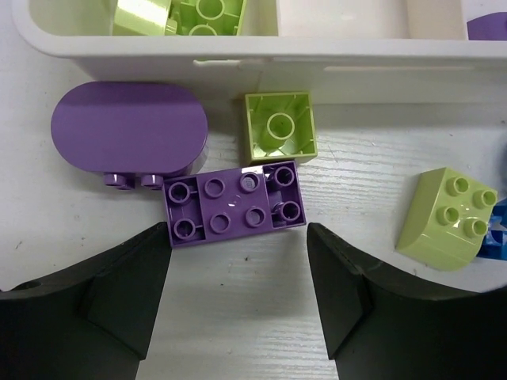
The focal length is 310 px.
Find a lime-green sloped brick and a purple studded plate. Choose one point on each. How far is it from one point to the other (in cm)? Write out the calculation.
Lime-green sloped brick: pixel (444, 218), depth ≈ 15.1 cm
Purple studded plate: pixel (234, 202), depth ≈ 14.2 cm
Offset across the image ≈ 10.3 cm
Depth offset = 15.1 - 14.2 = 0.9 cm
Distance = √(offset across the image² + depth offset²) = √(10.3² + 0.9²) = 10.3 cm
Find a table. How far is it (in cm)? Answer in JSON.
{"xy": [238, 332], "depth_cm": 15.7}
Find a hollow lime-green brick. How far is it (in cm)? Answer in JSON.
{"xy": [278, 127], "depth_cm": 15.2}
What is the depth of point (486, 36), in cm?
16.9
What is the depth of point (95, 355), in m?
0.077
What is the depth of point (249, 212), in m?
0.141
